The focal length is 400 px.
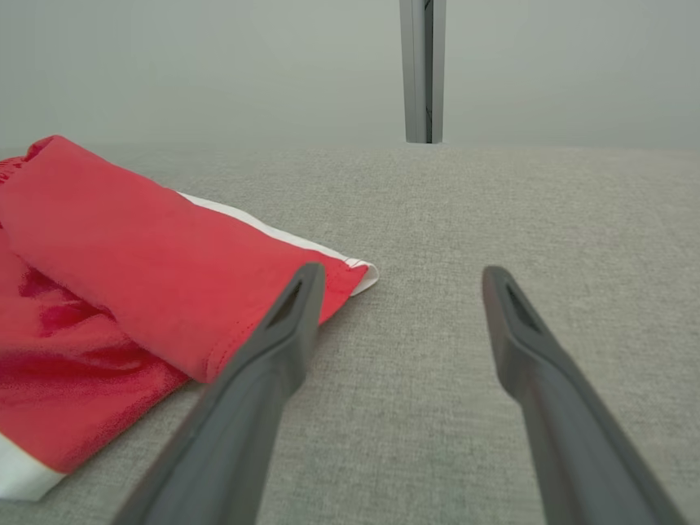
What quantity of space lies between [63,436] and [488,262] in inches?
8.05

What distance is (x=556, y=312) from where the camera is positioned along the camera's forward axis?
18.3cm

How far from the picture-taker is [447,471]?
13.9cm

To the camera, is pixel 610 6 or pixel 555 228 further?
pixel 610 6

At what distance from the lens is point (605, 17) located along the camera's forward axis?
1.600ft

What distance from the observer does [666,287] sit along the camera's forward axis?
186 mm

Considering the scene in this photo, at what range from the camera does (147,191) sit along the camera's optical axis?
0.251m

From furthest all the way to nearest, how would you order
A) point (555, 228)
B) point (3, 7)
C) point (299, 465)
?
1. point (3, 7)
2. point (555, 228)
3. point (299, 465)

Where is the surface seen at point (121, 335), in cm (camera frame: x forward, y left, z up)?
(18.5, 9.8, -3.1)

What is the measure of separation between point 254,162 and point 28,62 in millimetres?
743

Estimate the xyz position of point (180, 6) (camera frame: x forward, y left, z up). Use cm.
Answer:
(65.8, 27.1, 41.1)

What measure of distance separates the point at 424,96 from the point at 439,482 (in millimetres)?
625

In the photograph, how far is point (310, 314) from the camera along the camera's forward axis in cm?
9.3

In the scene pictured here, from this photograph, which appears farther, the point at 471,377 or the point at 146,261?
the point at 146,261

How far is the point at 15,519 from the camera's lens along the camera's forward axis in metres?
0.153

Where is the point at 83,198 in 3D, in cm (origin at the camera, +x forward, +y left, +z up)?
(25.0, 15.4, 3.8)

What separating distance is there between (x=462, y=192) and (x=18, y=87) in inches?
38.86

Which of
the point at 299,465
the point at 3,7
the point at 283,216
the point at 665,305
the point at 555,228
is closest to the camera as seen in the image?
the point at 299,465

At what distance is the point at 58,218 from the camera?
0.768ft

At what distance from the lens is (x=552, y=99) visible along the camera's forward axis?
1.881 ft

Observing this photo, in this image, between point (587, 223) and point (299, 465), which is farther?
point (587, 223)

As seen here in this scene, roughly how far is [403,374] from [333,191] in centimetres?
17.5

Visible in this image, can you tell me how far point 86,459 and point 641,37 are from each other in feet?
2.347
